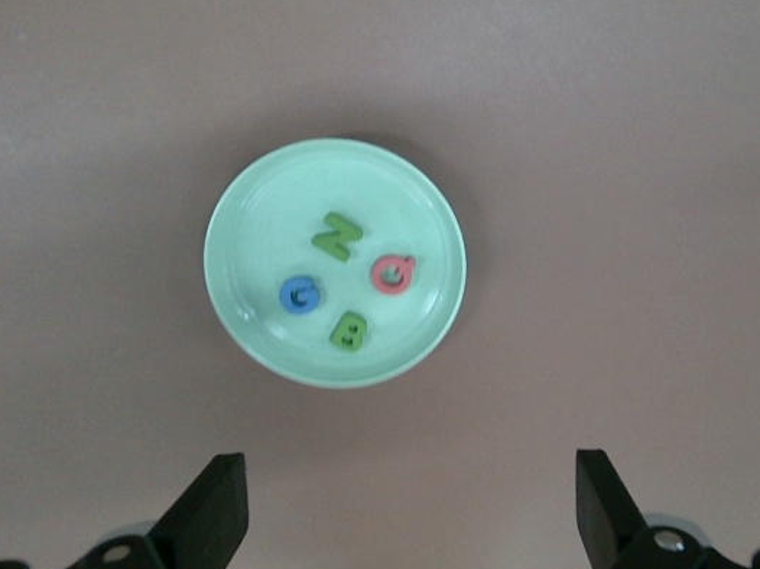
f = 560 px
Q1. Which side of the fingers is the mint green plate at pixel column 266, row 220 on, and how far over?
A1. About 12.8 cm to the left, I think.

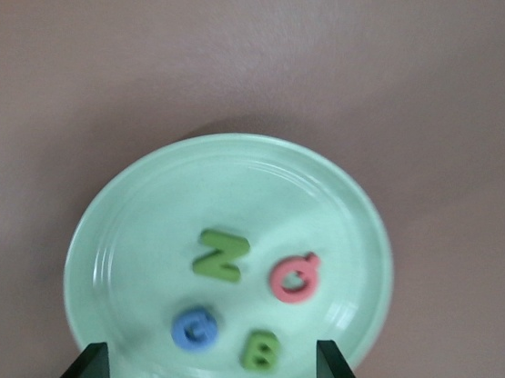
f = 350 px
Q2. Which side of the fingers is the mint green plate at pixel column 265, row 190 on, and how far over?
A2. About 2.9 cm to the right, I think.

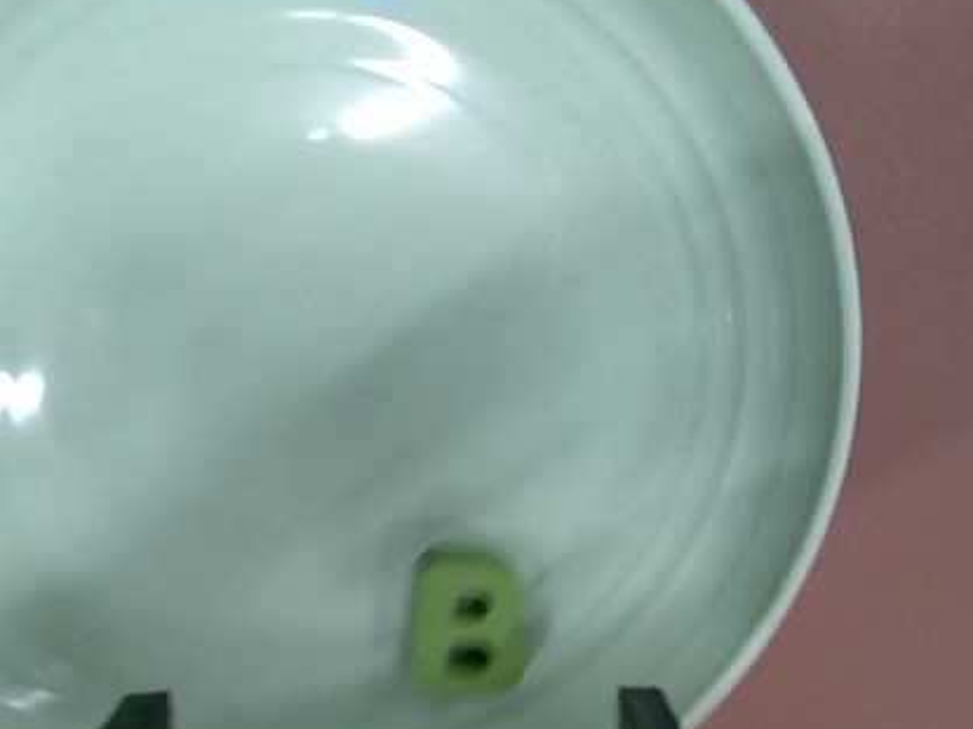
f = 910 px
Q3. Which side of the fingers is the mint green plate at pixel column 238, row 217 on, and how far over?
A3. About 3.0 cm to the left, I think.

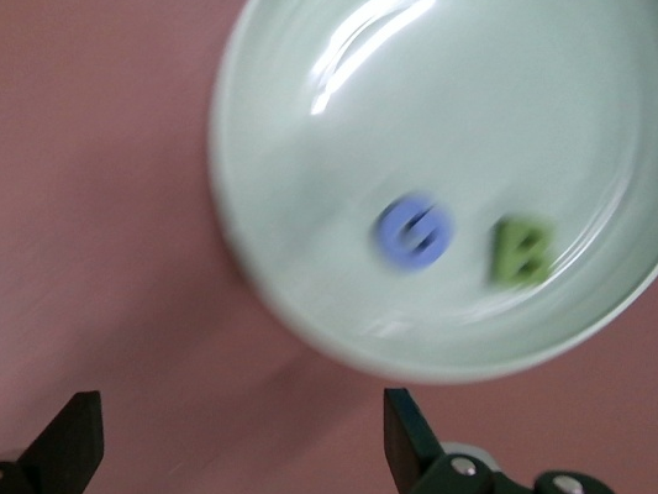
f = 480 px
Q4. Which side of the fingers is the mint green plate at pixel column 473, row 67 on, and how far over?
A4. About 9.5 cm to the right, I think.

